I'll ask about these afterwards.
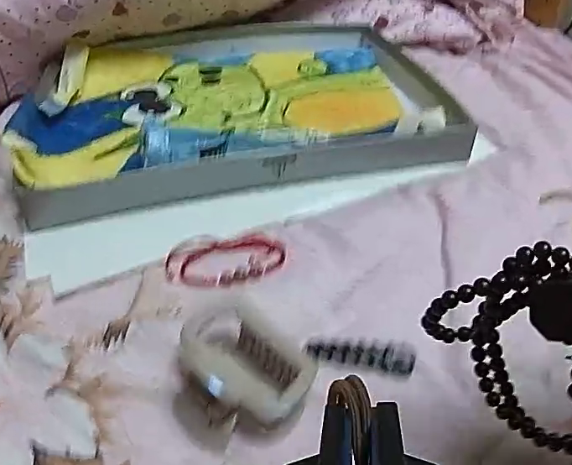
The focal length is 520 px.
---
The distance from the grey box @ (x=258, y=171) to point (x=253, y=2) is 25.4 cm.
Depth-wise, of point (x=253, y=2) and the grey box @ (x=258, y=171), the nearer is the grey box @ (x=258, y=171).
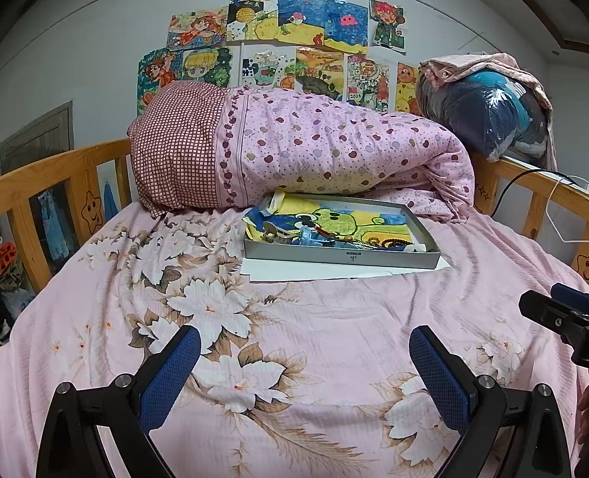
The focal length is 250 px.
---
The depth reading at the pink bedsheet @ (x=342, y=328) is 27.5 cm.
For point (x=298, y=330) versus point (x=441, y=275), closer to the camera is point (x=298, y=330).
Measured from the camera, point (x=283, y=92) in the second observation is 64.0 cm away.
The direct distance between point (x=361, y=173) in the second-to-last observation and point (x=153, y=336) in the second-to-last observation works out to 20.0 cm.
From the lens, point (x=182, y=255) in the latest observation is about 40.8 cm away.
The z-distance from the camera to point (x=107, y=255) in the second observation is 34.2 cm.
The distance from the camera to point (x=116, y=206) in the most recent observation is 113.1 cm.
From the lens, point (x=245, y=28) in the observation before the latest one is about 52.4 cm away.
